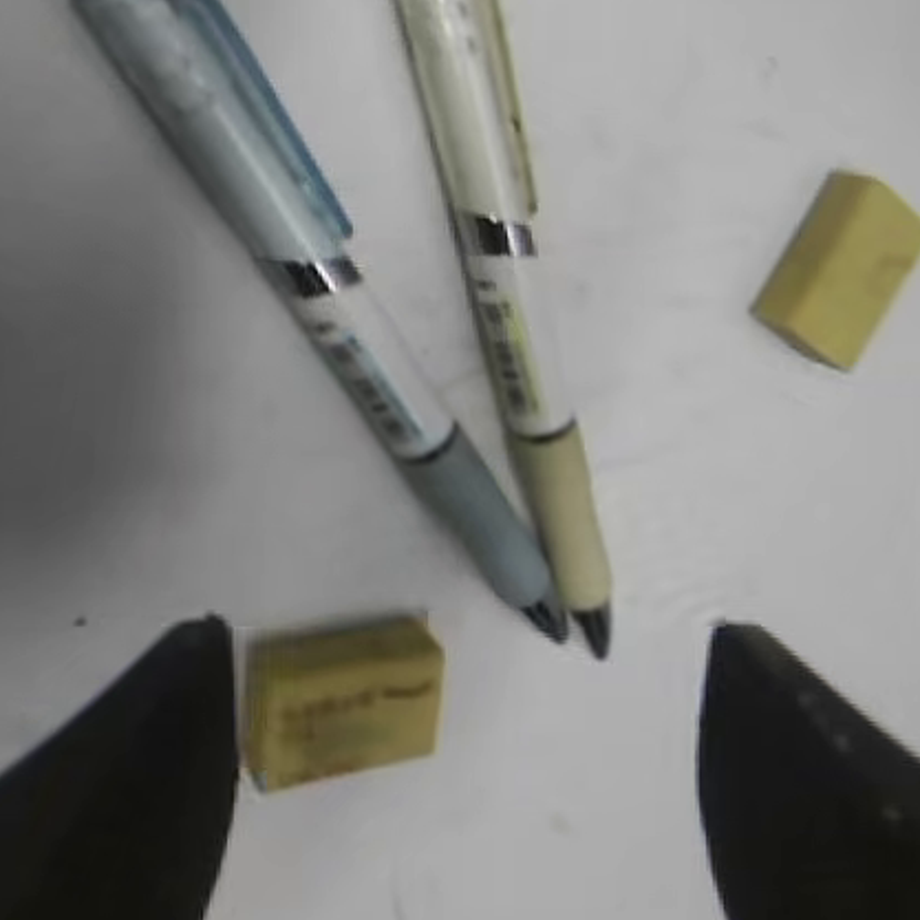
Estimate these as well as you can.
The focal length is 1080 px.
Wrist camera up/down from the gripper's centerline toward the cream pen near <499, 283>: up
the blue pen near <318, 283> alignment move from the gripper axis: left by 20 mm, up by 34 mm
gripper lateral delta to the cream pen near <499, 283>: right by 6 mm
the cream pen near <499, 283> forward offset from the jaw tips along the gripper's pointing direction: 62 mm
